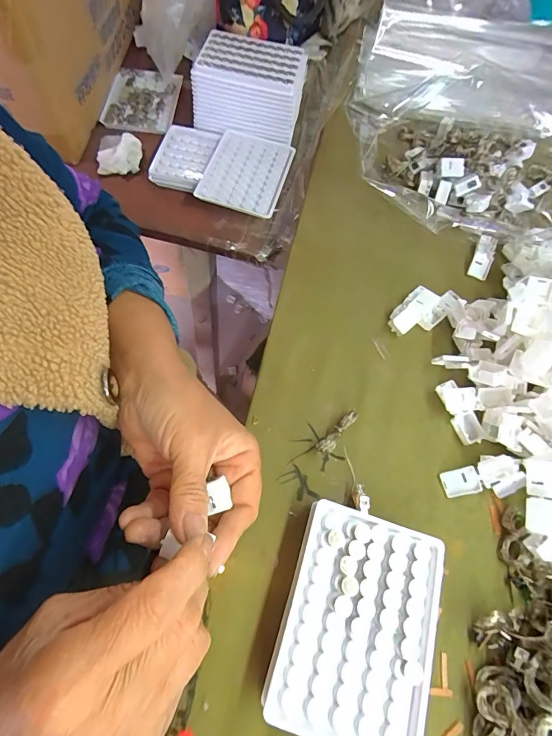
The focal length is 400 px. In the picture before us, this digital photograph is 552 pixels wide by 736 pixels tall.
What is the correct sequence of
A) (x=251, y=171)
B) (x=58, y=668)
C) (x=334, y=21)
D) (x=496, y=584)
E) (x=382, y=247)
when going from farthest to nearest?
(x=334, y=21), (x=251, y=171), (x=382, y=247), (x=496, y=584), (x=58, y=668)

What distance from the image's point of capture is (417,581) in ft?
0.88

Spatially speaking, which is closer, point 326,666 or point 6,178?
point 6,178

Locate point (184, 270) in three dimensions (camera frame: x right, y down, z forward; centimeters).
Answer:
(-13.4, -14.3, 58.5)

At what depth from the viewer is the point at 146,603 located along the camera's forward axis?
0.16 meters

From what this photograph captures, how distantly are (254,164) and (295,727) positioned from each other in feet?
1.77

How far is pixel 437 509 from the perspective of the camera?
0.32 meters

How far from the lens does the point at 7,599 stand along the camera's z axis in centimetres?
22.7

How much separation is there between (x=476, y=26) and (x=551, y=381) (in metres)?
0.55

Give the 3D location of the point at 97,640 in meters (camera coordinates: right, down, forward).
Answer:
(-0.066, 0.101, 0.149)

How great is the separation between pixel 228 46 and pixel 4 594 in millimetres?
590

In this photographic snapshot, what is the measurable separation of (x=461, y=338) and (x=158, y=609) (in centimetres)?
32.9

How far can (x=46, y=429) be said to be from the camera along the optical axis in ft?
0.81

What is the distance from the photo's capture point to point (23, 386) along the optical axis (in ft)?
0.72

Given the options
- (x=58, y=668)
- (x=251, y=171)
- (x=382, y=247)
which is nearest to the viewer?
(x=58, y=668)

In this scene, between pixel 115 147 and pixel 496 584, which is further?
pixel 115 147

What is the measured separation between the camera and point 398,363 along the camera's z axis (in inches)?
14.95

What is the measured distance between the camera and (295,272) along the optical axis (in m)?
0.41

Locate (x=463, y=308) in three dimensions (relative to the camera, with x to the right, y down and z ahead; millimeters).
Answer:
(178, -57, 377)

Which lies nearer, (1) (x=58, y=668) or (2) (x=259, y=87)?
(1) (x=58, y=668)

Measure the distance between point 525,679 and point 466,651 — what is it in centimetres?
3.7

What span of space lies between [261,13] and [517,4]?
0.46 metres

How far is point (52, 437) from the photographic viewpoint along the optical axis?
0.822ft
